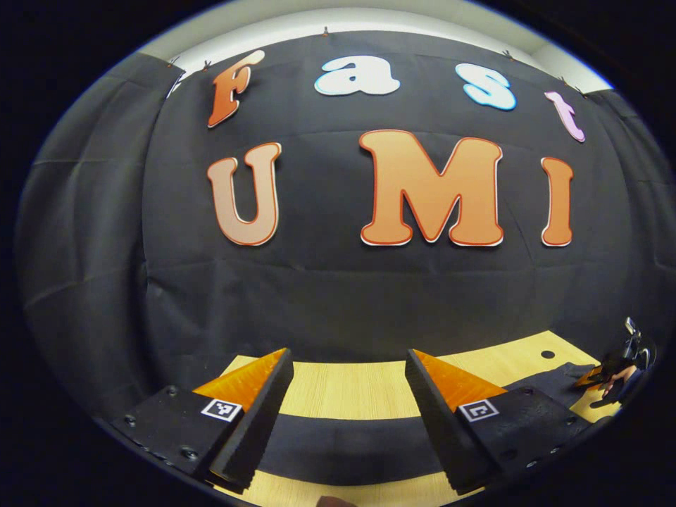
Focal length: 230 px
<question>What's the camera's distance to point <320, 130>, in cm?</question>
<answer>51.0 centimeters.</answer>
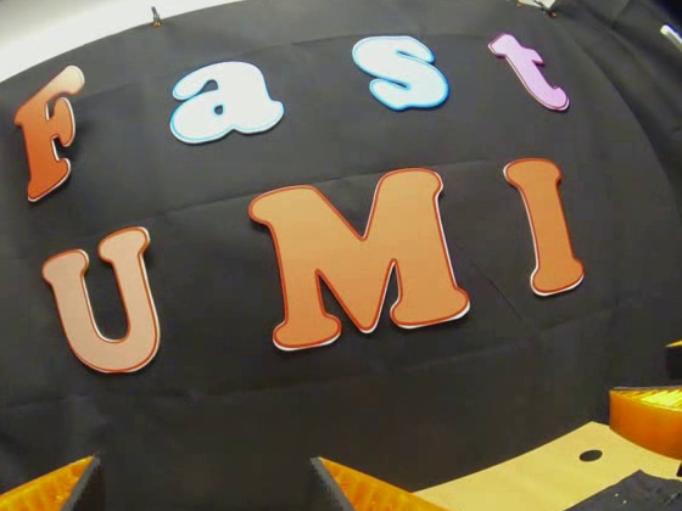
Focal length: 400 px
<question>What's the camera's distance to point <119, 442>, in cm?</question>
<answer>62.7 centimeters.</answer>
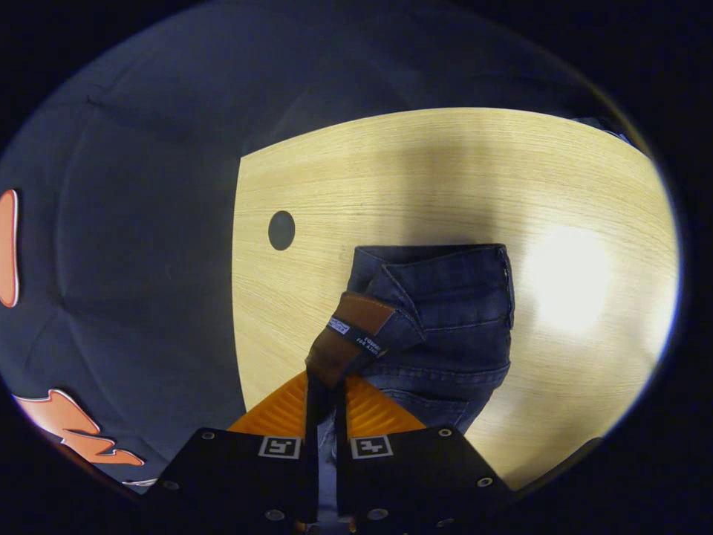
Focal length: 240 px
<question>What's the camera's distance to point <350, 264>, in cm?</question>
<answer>26.2 centimeters.</answer>
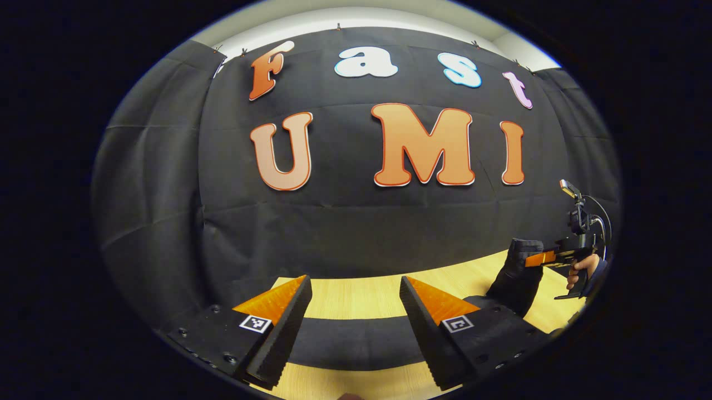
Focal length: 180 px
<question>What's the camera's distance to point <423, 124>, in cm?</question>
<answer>52.3 centimeters.</answer>
